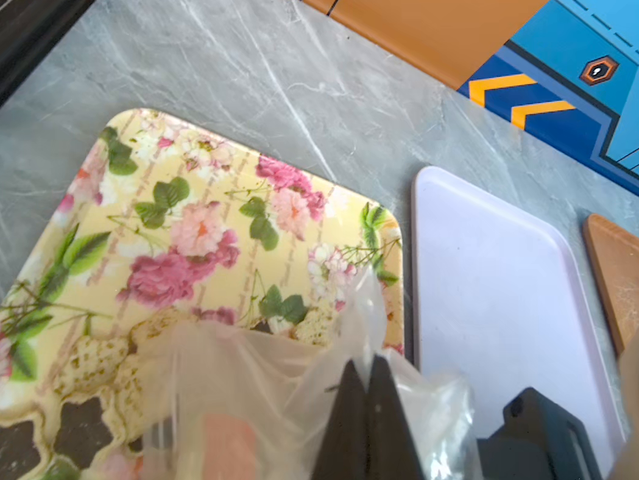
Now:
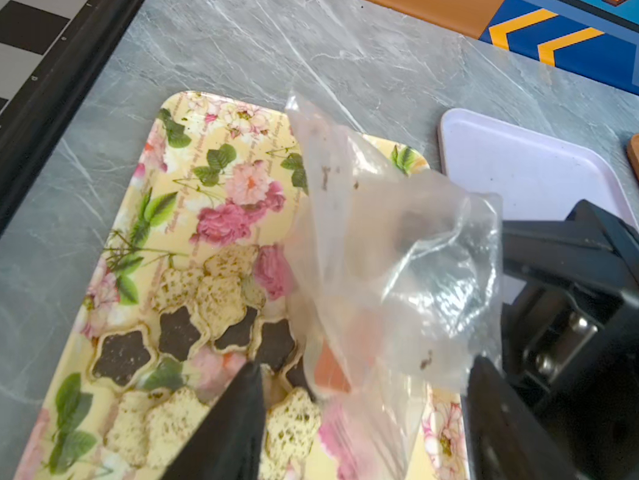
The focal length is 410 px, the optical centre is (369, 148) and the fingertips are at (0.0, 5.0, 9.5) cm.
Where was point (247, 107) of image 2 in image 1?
[211, 137]
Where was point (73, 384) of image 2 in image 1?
out of view
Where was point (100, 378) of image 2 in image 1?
out of view
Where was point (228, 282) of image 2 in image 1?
[157, 363]
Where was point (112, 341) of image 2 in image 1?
out of view
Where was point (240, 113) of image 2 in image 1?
[202, 142]
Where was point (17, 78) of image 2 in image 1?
out of view
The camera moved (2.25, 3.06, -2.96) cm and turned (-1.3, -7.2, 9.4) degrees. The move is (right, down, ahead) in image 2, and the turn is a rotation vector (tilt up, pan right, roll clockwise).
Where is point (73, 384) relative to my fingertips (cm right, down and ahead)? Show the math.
In image 1: out of view, so can't triangulate
Depth by eye: about 19.3 cm
Right of the camera: about -13.9 cm
Down from the camera: about 10.4 cm
From the fingertips = (right, down, depth) - fingertips = (-13.9, 10.4, 19.3) - (0.0, 5.0, 9.5) = (-13.9, 5.4, 9.8) cm
If I closed now, would that point be between the fingertips? no
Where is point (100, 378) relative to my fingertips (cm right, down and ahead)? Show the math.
In image 1: out of view, so can't triangulate
Depth by eye: about 19.9 cm
Right of the camera: about -13.1 cm
Down from the camera: about 10.5 cm
From the fingertips = (right, down, depth) - fingertips = (-13.1, 10.5, 19.9) - (0.0, 5.0, 9.5) = (-13.1, 5.5, 10.4) cm
If I closed now, would that point be between the fingertips? no
